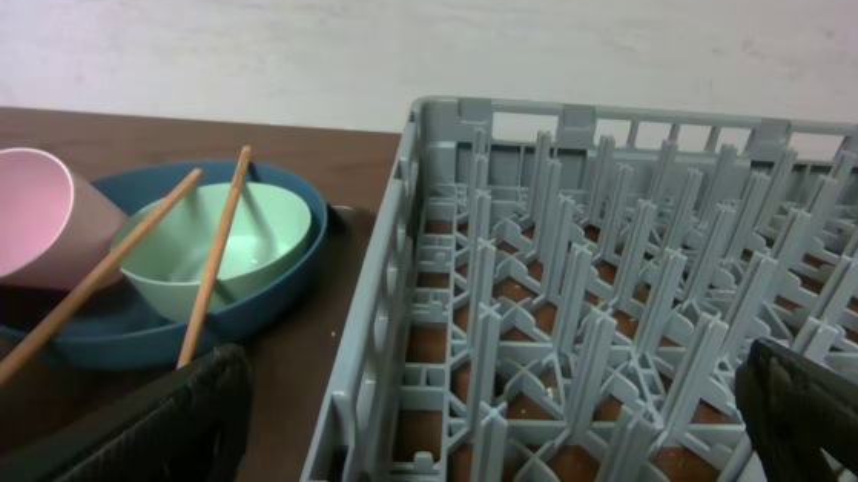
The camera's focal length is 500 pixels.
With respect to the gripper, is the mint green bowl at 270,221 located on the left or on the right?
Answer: left
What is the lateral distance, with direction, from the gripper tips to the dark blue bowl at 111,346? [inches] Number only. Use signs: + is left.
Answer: 7.6
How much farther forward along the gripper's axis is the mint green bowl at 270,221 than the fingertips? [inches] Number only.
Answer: 10.4
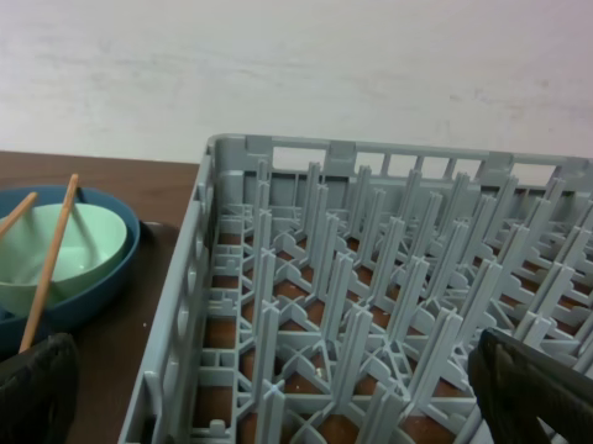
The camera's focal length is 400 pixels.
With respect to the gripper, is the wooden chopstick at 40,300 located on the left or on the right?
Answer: left
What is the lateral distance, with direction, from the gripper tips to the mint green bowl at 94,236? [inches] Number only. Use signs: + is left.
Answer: 6.5
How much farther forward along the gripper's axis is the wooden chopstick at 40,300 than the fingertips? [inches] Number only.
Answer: 5.6
